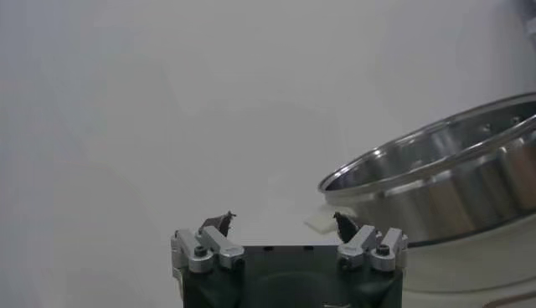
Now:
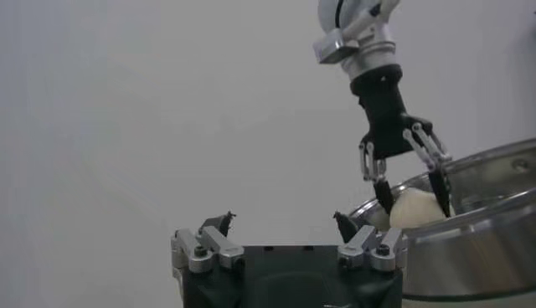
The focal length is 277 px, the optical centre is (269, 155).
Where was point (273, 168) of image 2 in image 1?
[254, 138]
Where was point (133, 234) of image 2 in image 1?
[117, 208]
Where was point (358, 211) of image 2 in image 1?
[336, 175]
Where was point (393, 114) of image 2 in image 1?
moved
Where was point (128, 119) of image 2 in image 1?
[104, 91]
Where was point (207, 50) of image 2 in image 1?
[183, 18]
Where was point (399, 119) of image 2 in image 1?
moved
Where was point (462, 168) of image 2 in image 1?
[434, 131]
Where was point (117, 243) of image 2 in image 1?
[101, 216]
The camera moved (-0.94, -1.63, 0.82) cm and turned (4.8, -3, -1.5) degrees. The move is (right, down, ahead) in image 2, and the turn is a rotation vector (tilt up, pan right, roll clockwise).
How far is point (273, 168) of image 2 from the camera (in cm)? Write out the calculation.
Match in image 1: (254, 138)
Lens distortion: small
Corrected for the turn = (254, 138) rotated by (-4.8, 3, 1.5) degrees = (269, 161)
Parallax in y = 161 − 168 = -7 px, too small to triangulate
Depth by eye ≈ 68.0 cm
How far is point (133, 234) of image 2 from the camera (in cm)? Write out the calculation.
Match in image 1: (117, 208)
Lens distortion: small
Corrected for the turn = (117, 208) rotated by (-4.8, 3, 1.5) degrees = (131, 227)
Parallax in y = 227 − 234 = -7 px, too small to triangulate
Depth by eye ≈ 63.0 cm
